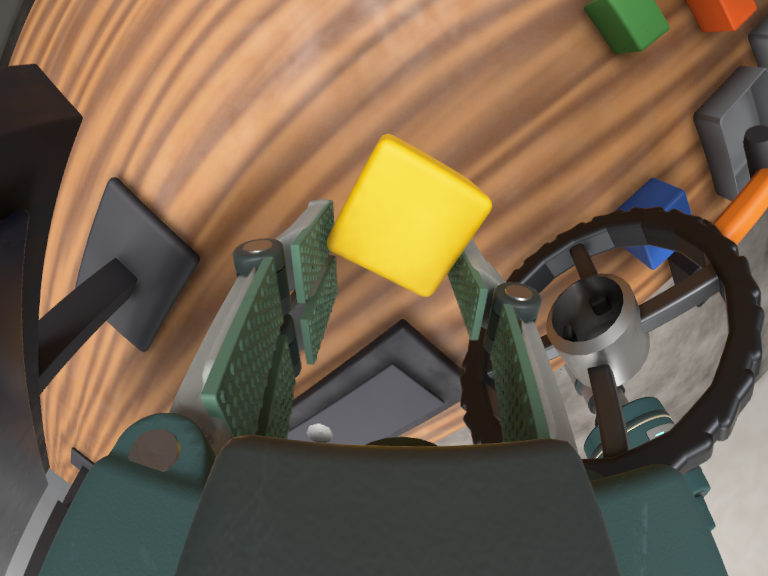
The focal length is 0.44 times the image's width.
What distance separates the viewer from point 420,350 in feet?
1.25

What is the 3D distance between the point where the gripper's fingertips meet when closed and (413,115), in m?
0.18

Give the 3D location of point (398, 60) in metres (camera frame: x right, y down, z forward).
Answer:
(0.013, -0.203, 0.251)

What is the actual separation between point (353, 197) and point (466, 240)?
55 mm

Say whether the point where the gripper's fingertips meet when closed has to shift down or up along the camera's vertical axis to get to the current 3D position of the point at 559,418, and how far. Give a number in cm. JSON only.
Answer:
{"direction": "down", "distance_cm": 4.7}

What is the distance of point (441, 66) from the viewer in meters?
0.25

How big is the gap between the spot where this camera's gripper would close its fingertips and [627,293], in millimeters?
156

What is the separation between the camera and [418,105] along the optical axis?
0.27 metres

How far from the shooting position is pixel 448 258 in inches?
6.14

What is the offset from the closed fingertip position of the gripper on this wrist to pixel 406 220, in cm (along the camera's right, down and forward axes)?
(0.6, -1.9, -2.8)

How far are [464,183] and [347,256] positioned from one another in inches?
2.50

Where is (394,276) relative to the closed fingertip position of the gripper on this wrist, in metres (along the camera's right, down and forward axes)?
(0.001, 0.005, -0.014)

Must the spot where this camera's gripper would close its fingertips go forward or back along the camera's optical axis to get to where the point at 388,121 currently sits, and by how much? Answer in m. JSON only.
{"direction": "forward", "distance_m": 0.105}

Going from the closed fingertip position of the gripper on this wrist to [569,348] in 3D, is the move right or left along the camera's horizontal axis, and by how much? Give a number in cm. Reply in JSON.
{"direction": "right", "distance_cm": 11.7}

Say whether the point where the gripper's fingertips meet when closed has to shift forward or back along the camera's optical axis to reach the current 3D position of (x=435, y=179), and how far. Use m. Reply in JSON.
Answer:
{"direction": "back", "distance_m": 0.038}

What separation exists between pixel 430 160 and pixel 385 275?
58 millimetres

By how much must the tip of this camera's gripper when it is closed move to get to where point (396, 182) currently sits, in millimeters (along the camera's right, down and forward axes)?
(1, -34, -37)

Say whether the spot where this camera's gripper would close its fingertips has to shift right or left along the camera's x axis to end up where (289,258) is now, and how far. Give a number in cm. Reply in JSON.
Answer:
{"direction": "left", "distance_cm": 4.3}

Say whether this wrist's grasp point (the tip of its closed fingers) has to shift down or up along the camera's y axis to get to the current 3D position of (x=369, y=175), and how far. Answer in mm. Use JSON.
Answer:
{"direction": "up", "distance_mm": 37}

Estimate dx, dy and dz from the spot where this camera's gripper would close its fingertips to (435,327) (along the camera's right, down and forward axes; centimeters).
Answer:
(5.7, 5.8, 21.7)
